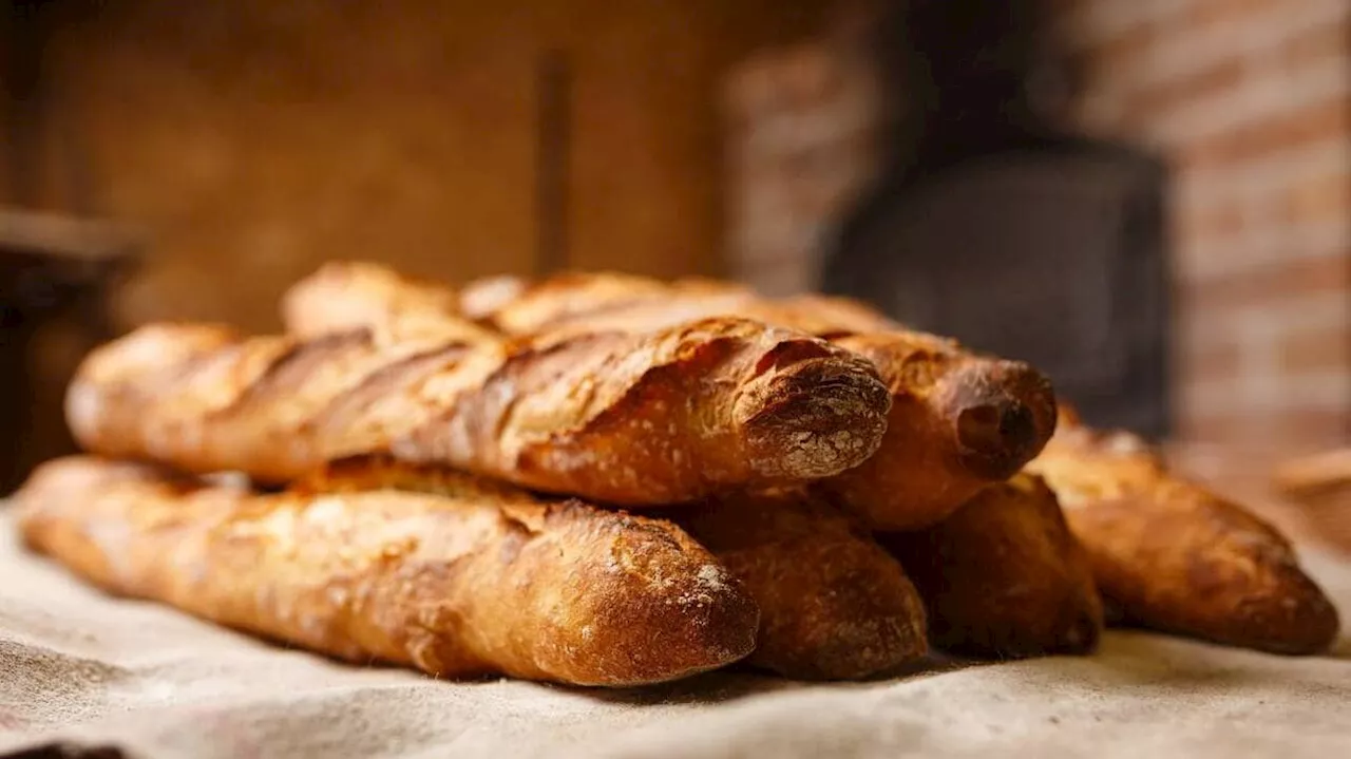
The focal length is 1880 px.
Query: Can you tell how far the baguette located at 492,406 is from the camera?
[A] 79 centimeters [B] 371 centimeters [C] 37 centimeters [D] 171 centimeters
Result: A
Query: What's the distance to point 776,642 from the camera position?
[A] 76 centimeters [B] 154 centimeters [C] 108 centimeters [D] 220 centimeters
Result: A
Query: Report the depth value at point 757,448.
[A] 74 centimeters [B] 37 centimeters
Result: A
